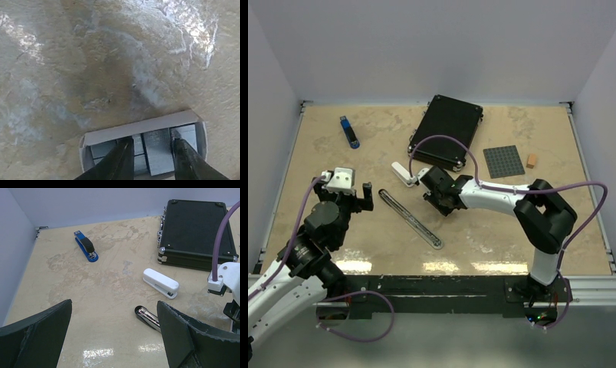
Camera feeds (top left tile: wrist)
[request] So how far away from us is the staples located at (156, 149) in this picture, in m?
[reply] 0.154 meters.
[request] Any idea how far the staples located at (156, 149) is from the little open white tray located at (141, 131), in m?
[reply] Around 0.013 meters.
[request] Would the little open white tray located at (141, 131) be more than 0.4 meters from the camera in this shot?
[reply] No
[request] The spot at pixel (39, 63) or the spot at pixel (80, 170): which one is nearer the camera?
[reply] Going with the spot at pixel (39, 63).
